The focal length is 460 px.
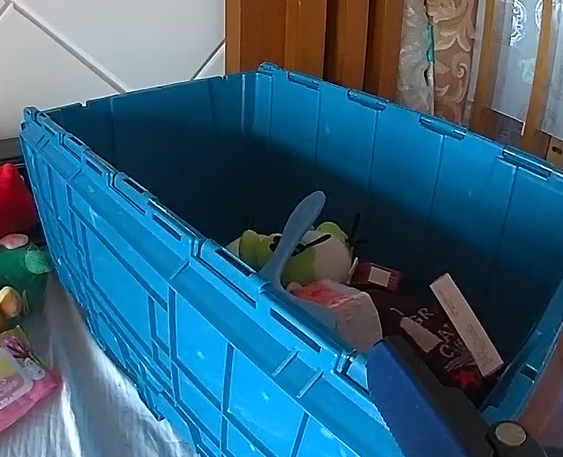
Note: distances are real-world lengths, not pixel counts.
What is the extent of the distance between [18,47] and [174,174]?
392 mm

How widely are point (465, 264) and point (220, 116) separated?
0.41 meters

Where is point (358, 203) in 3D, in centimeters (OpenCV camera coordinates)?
(10.7, -3.3, 62.1)

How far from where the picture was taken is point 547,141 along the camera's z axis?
126.7 cm

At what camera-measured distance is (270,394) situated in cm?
21.7

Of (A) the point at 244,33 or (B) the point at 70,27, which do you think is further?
(A) the point at 244,33

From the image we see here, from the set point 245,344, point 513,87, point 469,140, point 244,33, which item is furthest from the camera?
point 513,87

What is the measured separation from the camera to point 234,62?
2.880ft

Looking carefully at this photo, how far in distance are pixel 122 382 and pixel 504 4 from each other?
1447mm

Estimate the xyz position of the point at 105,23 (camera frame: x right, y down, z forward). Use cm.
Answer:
(-31.6, -39.0, 75.1)

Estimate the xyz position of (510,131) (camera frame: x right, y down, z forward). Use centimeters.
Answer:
(78.6, -30.5, 137.5)

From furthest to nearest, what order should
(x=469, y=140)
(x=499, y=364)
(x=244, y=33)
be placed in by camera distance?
1. (x=244, y=33)
2. (x=469, y=140)
3. (x=499, y=364)

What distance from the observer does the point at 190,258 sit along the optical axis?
0.867 feet

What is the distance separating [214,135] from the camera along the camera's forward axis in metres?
0.68

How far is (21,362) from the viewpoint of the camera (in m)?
0.45

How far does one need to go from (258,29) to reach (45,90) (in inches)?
17.09

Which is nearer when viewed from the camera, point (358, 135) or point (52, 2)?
point (358, 135)

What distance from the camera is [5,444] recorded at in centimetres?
39.4

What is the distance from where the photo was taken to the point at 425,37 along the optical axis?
3.653 ft

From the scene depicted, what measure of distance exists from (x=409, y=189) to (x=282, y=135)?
225mm

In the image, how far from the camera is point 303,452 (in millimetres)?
214

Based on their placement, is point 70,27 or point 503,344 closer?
point 503,344

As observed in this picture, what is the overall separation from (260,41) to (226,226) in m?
0.39
